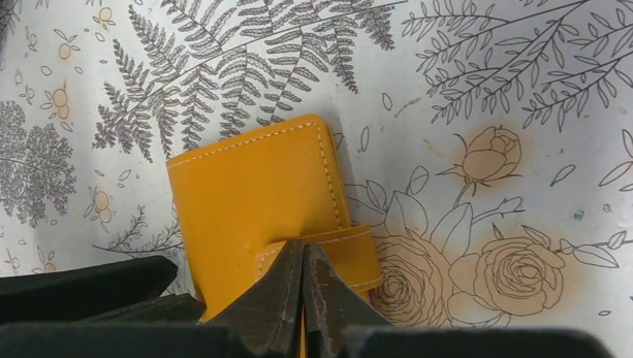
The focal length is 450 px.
Of the surface at <410, 77> and the surface at <250, 335>, the one with the larger depth is the surface at <410, 77>.
The surface at <347, 182> has a depth from the camera of 0.167 metres.
From the viewpoint of this photo, the surface at <309, 275> is 0.108 metres away.
Of the surface at <218, 93> and the surface at <357, 82>, the lower depth value goes to the surface at <357, 82>.
